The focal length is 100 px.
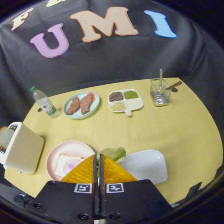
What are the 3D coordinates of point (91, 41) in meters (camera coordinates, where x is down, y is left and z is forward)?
(-0.525, 0.112, 0.499)

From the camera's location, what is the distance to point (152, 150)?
0.975ft

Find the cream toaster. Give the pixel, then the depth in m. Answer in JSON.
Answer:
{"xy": [22, 149], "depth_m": 0.241}

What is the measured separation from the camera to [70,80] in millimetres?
729

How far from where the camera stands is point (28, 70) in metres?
0.57

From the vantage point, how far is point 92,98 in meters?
0.55

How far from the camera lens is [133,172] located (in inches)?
10.15

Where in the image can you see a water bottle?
[45, 104]

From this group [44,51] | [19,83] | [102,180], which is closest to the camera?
[102,180]

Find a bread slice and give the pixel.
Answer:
[4,136]

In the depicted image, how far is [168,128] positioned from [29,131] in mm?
563

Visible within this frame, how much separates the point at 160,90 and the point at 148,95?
5.15 inches

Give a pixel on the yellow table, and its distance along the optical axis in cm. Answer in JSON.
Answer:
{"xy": [178, 130], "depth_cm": 34.0}

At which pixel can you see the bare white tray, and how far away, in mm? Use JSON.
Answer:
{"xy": [147, 165], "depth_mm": 266}

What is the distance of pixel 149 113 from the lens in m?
0.44

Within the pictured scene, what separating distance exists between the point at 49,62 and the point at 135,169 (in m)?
0.90

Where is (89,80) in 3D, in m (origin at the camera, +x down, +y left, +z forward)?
(-0.283, 0.169, 0.744)

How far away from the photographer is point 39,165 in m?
0.30

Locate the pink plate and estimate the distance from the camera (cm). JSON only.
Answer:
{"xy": [53, 155], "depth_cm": 31.7}

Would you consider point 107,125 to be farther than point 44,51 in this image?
No

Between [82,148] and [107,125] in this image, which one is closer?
[82,148]

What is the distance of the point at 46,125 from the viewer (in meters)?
0.48

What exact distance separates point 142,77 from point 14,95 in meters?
1.10
